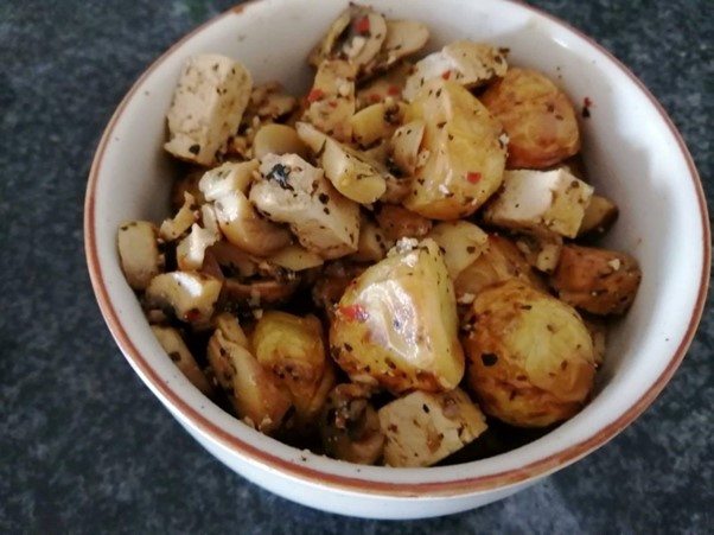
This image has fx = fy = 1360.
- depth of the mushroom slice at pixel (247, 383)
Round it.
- 30 centimetres
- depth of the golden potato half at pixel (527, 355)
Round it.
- 30 centimetres
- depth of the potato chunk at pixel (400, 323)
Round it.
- 30 centimetres
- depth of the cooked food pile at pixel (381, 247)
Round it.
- 32 centimetres
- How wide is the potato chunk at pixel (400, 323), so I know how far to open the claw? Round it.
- 3 centimetres
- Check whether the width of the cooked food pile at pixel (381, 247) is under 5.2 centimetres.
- nope
